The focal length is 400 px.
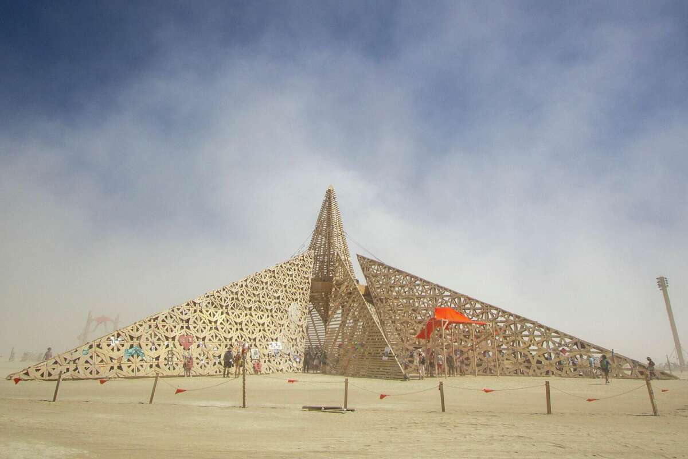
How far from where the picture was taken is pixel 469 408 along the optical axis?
8148mm

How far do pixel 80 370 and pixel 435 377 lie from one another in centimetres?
1348

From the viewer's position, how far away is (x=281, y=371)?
63.0ft

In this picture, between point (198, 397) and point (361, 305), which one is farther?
point (361, 305)

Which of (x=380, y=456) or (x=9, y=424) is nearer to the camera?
(x=380, y=456)

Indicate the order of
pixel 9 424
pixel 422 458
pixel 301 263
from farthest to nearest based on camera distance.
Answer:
pixel 301 263 > pixel 9 424 > pixel 422 458

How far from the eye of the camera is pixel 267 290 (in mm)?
19656

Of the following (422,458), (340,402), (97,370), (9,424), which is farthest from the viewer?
(97,370)

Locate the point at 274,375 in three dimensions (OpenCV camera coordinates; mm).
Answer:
(-3092, 6531, 18000)

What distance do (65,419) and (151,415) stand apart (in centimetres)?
122

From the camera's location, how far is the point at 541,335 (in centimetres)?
1872

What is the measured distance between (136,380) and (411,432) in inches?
465

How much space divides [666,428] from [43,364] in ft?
52.6

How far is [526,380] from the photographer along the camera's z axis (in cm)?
1633

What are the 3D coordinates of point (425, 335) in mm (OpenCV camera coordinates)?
(3723, 4880, 18453)

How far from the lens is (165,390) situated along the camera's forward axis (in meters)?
11.1

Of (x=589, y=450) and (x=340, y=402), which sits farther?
(x=340, y=402)

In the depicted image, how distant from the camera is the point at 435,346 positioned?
18.8 m

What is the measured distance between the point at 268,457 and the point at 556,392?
10.6m

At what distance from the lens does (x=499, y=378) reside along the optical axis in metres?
17.4

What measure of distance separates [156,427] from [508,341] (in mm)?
17242

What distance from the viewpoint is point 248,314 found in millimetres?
18328

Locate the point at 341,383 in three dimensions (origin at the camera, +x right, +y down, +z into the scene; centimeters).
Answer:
(-7, 551, 1439)
